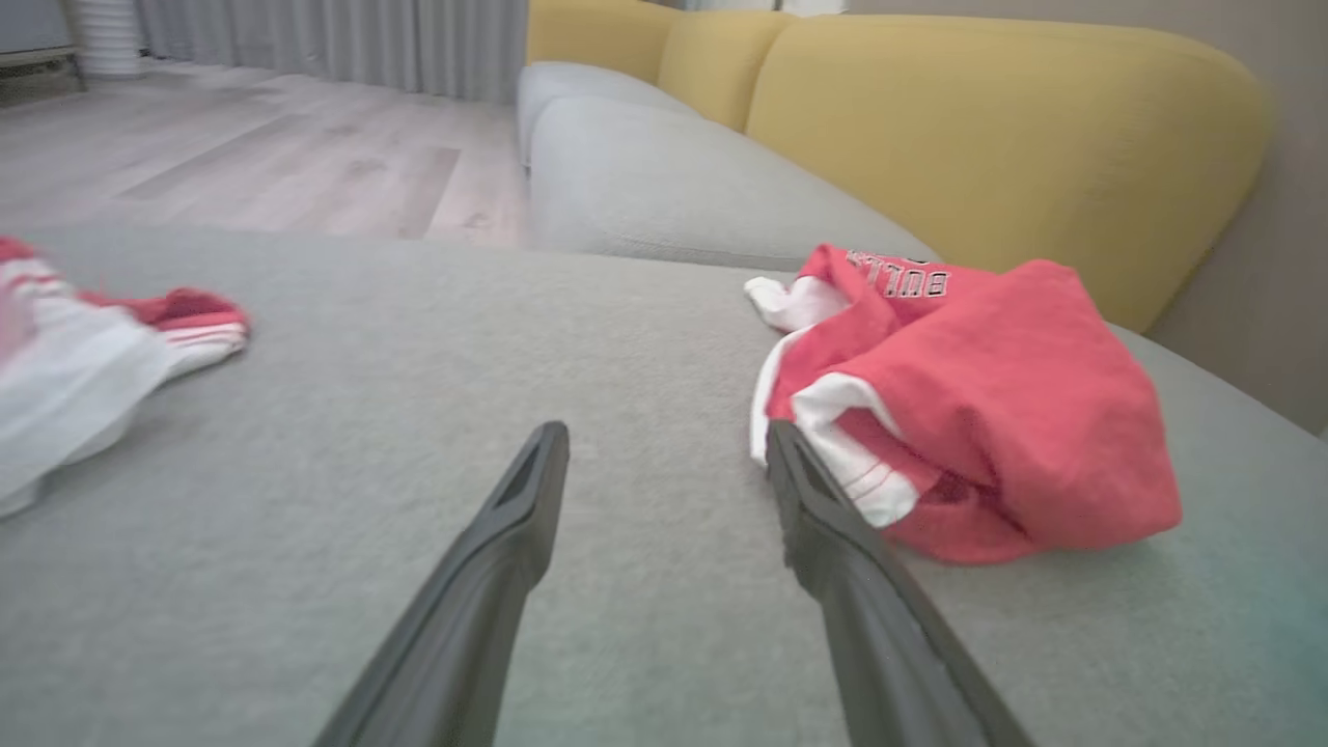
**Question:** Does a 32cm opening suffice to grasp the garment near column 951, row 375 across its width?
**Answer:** yes

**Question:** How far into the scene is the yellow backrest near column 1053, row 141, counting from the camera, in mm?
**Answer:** The camera is 642mm from the yellow backrest near column 1053, row 141.

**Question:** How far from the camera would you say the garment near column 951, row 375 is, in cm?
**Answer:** I'd estimate 17.3cm.

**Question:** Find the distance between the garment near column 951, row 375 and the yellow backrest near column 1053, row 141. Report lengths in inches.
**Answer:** About 27.6in apart.

